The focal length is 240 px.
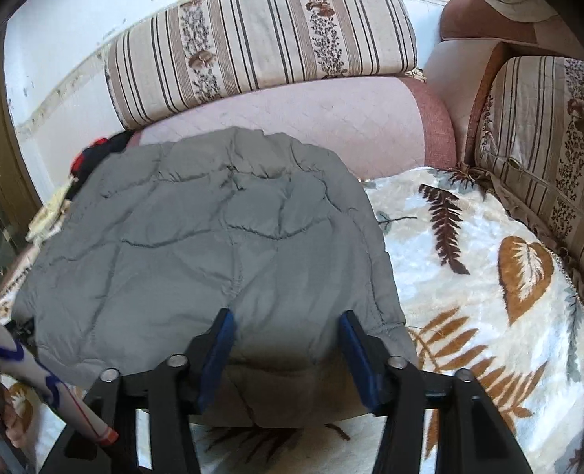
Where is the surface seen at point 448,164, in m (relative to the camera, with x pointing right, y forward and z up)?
(0.340, 0.428, 0.164)

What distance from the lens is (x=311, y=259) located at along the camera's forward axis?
15.8cm

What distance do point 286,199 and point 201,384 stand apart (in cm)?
16.3

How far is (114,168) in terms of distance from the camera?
0.21 metres

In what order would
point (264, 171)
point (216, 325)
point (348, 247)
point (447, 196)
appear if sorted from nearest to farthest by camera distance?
point (216, 325) → point (348, 247) → point (264, 171) → point (447, 196)

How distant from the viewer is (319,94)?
0.43 meters

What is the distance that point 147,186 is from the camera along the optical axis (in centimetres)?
20.1

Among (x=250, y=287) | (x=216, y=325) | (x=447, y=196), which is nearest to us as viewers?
(x=216, y=325)

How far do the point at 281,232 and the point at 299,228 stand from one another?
0.01 metres

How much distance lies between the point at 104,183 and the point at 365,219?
27.0 cm

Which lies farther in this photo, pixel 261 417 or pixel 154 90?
pixel 154 90

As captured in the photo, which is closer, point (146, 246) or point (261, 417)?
point (261, 417)

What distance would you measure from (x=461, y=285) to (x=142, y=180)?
1.144ft

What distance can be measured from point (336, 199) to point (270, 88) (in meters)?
0.38

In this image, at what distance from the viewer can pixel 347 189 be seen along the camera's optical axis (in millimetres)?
226

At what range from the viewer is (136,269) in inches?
5.76

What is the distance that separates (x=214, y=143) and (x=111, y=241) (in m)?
0.16

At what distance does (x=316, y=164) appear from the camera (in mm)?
255

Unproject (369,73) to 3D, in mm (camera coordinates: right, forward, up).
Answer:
(179, 441, 380)

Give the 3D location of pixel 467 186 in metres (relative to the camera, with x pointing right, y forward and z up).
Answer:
(0.331, 0.361, 0.101)

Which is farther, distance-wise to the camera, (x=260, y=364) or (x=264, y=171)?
(x=264, y=171)

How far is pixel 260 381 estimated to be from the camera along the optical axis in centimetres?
11.3

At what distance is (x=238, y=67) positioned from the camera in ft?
1.37
